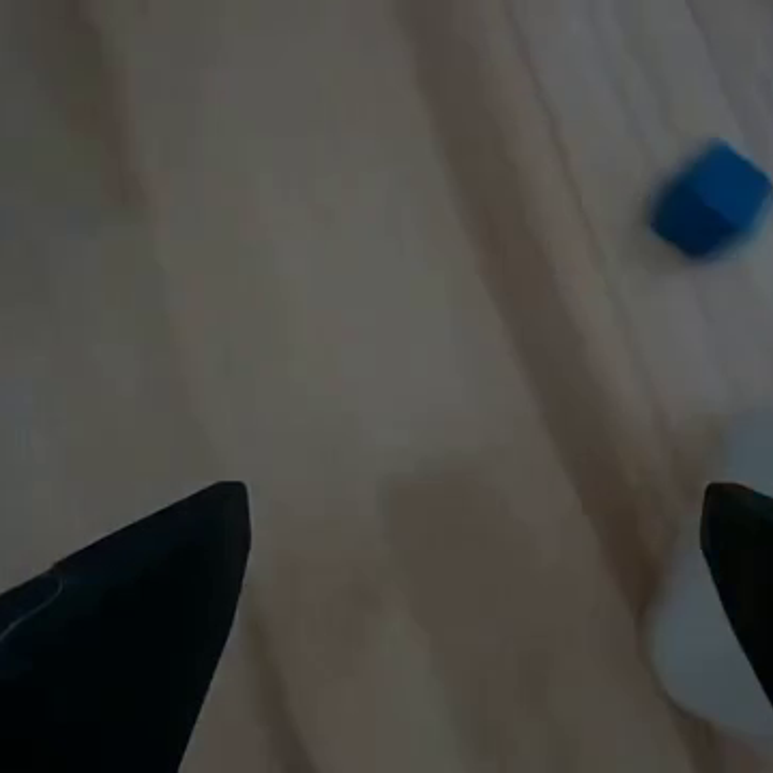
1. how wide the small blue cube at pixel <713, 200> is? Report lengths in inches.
I'd estimate 1.4 in.
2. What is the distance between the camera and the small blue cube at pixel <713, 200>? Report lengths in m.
Maybe 0.259 m.
